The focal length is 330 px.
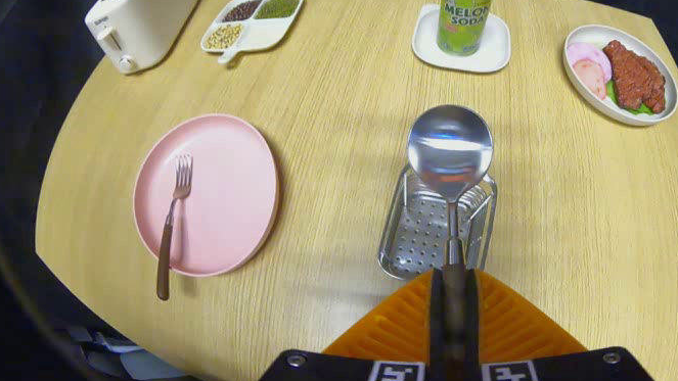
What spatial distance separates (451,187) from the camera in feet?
0.513

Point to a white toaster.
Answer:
(142, 12)

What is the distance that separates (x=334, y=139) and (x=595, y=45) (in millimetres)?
414

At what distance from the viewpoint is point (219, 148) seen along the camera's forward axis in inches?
15.86

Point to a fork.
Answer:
(165,259)

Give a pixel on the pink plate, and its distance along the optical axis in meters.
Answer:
[227, 178], 0.387 meters

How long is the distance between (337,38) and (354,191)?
273 mm

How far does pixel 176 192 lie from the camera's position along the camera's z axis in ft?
1.275

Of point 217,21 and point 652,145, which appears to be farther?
point 217,21

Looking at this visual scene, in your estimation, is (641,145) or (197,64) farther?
(197,64)

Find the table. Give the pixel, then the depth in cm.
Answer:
[611,217], 27.9 cm

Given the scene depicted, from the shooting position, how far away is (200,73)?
47.7 cm

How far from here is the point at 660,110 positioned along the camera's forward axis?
274 millimetres

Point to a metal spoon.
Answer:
[450, 150]

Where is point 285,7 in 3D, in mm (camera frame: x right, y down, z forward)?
(-116, -337, 486)

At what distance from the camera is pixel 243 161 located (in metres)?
0.388

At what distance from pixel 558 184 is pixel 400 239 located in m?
0.188

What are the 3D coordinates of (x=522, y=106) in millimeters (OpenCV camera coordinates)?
(220, -116, 351)

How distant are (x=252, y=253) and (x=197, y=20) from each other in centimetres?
52.1

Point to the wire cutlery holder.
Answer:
(418, 239)

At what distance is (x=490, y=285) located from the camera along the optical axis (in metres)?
0.118

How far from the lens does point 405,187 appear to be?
0.316m

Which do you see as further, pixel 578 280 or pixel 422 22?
pixel 422 22
